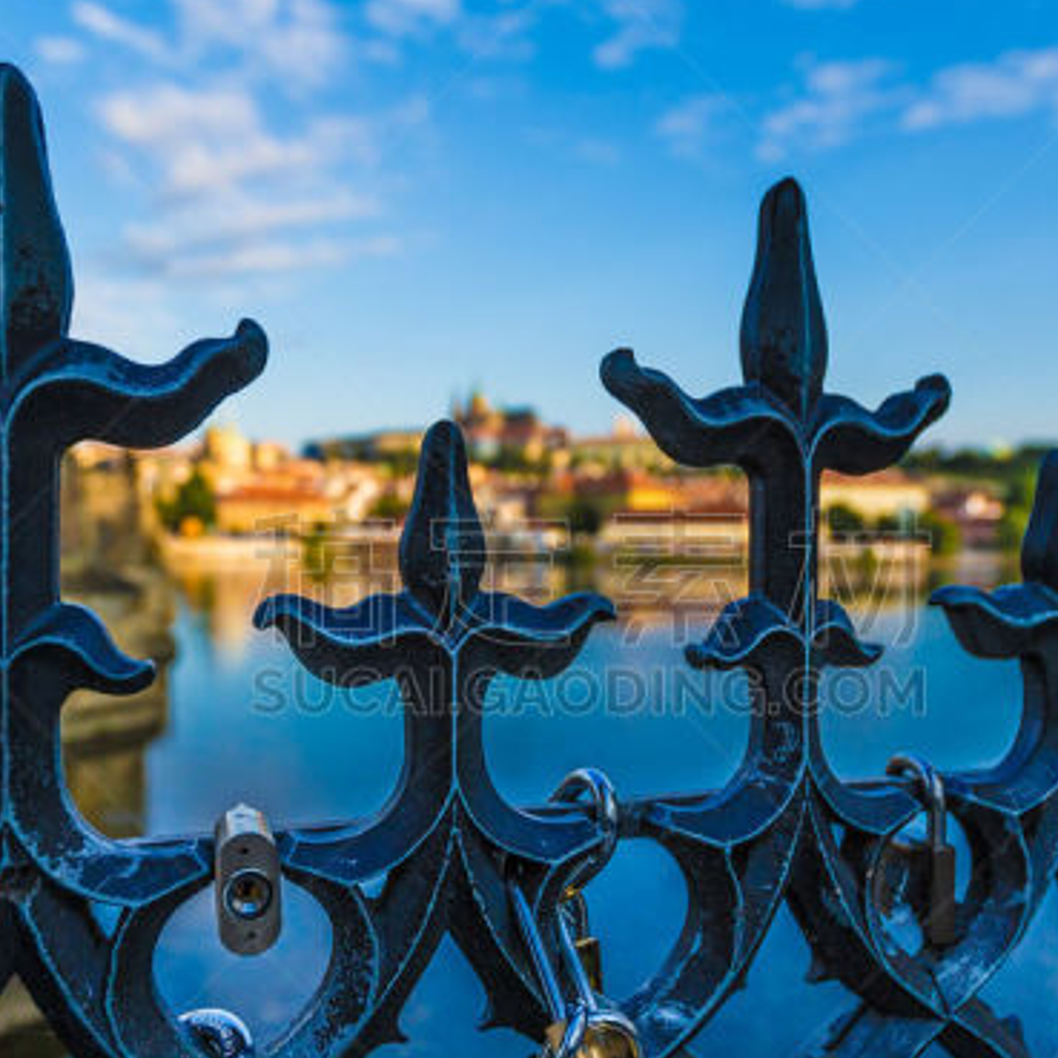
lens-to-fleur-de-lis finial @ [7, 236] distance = 300 mm.
